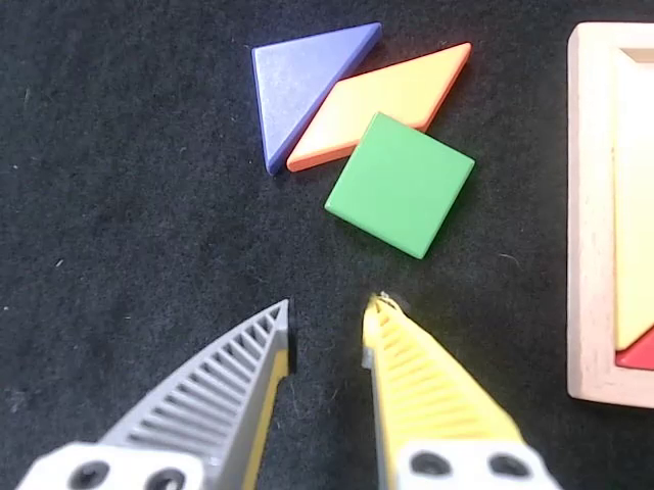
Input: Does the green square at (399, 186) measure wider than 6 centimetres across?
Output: No.
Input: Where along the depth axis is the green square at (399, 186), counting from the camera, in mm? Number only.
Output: 144
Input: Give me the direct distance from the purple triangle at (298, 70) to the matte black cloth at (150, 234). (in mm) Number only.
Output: 77
